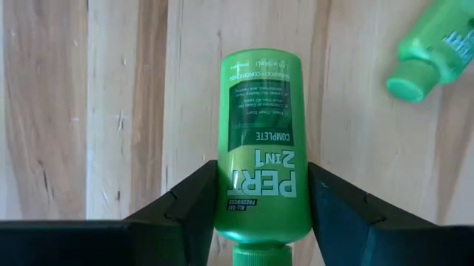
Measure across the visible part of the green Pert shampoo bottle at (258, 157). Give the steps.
Physical size: about 3.4 cm
Edges: (218, 157), (306, 157)
Apparent size = 306 - 218 = 88 px
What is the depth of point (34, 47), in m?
0.133
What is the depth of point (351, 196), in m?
0.071
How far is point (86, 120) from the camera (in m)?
0.139
